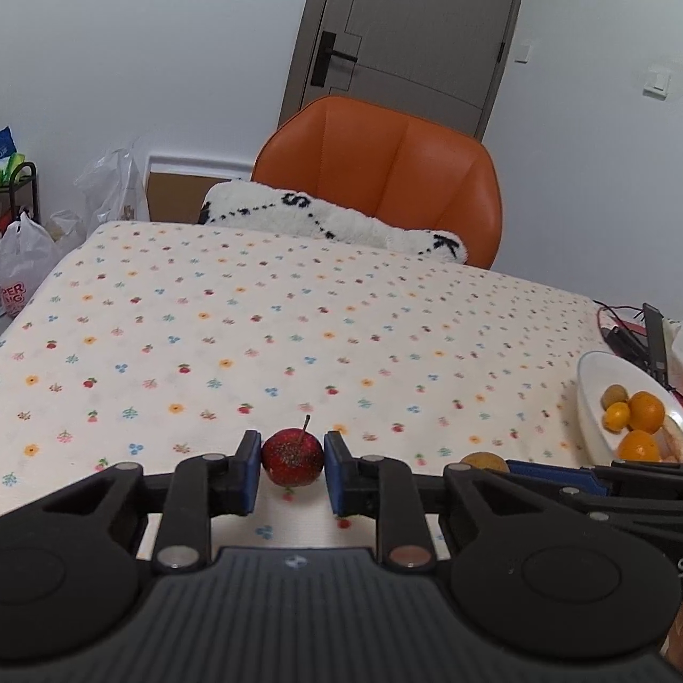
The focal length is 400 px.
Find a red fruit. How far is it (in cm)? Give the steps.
Pixel: (291, 455)
Edges: (292, 428), (292, 487)
Apparent size = 487 - 428 = 59 px
True size ≈ 2.3 cm
Distance from the camera = focal length × true size / apparent size = 400 × 2.3 / 59 = 15.6 cm
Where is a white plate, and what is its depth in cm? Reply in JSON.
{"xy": [599, 368], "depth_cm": 28.0}
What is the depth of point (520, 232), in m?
1.272
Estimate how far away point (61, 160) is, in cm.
130.0
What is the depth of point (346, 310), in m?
0.317
